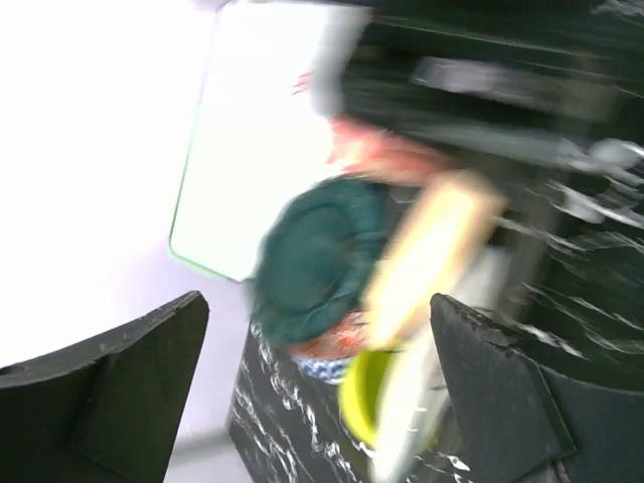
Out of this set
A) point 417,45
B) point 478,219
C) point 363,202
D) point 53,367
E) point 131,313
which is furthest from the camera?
point 131,313

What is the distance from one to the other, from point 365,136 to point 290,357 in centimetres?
45.4

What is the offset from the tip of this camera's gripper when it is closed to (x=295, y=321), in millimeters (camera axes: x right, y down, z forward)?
(-30, 68, 300)

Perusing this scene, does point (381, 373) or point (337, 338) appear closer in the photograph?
point (381, 373)

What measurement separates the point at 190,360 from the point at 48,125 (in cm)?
55.4

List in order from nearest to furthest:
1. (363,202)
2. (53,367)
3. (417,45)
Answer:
(53,367) < (417,45) < (363,202)

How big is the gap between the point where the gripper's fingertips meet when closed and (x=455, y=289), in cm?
12.9

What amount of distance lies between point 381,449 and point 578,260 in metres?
0.23

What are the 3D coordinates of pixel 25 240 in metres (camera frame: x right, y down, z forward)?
(-0.427, -0.006, 0.556)

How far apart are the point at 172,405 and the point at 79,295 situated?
614 mm

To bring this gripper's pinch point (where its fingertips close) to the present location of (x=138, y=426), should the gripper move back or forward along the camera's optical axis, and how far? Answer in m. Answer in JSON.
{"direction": "back", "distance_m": 0.056}

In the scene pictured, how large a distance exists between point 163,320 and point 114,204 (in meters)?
0.58

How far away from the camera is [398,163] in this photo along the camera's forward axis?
14.49 inches

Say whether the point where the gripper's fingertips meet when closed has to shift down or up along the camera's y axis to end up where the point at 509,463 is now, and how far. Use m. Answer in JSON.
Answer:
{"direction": "down", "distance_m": 0.029}

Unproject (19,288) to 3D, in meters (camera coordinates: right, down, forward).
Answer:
(-0.447, 0.063, 0.571)

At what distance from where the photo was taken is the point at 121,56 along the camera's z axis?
0.55 metres

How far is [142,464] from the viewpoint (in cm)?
9.7

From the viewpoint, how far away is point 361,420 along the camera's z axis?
34.9 cm

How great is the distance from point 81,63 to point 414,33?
1.822ft

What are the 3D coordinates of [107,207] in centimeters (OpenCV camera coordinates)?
(-33.5, -5.8, 60.3)

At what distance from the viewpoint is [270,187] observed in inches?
22.93

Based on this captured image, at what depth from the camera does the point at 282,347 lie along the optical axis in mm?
432

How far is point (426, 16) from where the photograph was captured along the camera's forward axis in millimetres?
134

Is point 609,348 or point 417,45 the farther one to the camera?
point 609,348

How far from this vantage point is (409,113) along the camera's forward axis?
5.77 inches

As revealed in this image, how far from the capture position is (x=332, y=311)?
1.608 feet

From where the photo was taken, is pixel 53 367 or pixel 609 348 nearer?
pixel 53 367
